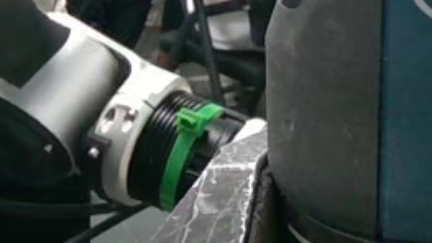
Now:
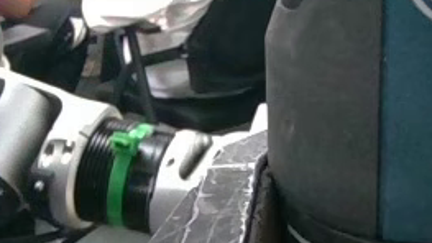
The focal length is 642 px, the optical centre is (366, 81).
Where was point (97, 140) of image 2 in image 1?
moved
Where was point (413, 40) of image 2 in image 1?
moved
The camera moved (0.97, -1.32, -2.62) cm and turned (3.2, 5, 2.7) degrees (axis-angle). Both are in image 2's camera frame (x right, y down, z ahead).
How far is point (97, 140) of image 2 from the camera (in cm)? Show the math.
In image 1: it moved, so can't triangulate
Depth ≈ 32.9 cm
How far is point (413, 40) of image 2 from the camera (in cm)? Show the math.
In image 1: it moved, so can't triangulate
Depth ≈ 6.5 cm
